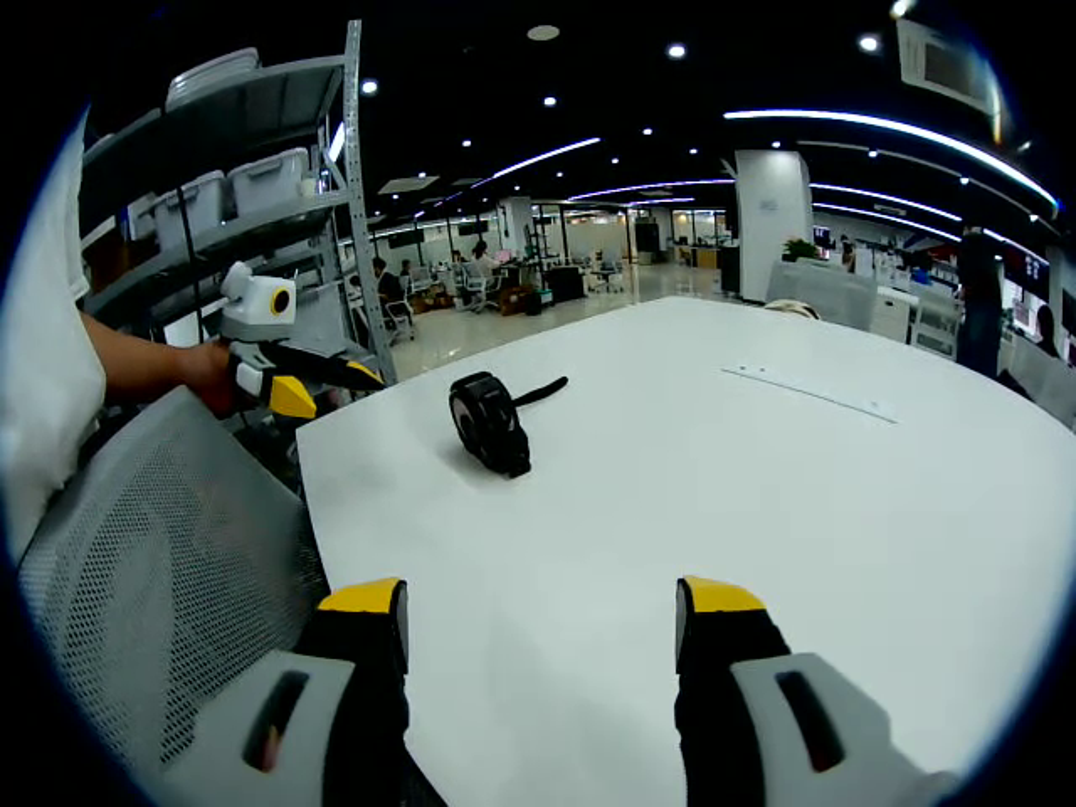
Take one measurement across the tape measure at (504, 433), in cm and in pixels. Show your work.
Actual span ≈ 8.0 cm
Endpoints: (502, 474), (508, 390)
Apparent span = √((508 - 502)² + (474 - 390)²) = 84 px
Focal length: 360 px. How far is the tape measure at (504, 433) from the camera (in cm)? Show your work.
Depth = focal length · actual span / apparent span = 360 · 8.0 / 84 = 34.3 cm
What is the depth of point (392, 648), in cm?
6.8
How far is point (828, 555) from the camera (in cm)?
18.5
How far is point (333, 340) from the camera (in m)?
1.077
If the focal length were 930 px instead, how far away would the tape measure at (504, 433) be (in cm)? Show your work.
Depth = focal length · actual span / apparent span = 930 · 8.0 / 84 = 88.6 cm
